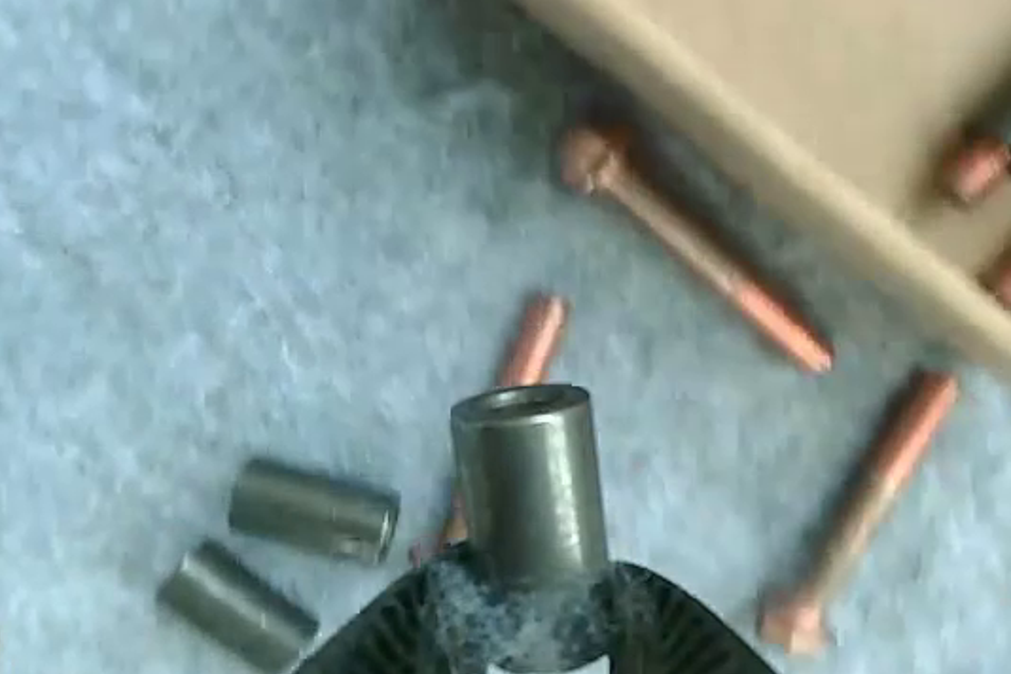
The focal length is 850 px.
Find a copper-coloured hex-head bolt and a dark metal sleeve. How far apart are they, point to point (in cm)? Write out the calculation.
Copper-coloured hex-head bolt: at (595, 165), depth ≈ 16.7 cm
Dark metal sleeve: at (212, 591), depth ≈ 19.5 cm
Difference across the image ≈ 12.4 cm
Depth difference = 19.5 - 16.7 = 2.8 cm
Total distance = sqrt(difference across the image^2 + depth difference^2) = sqrt(12.4^2 + 2.8^2) = 12.7 cm
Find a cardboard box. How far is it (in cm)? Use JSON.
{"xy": [830, 84], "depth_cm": 17.5}
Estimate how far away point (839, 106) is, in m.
0.18
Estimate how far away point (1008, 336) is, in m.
0.14
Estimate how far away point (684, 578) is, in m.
0.21
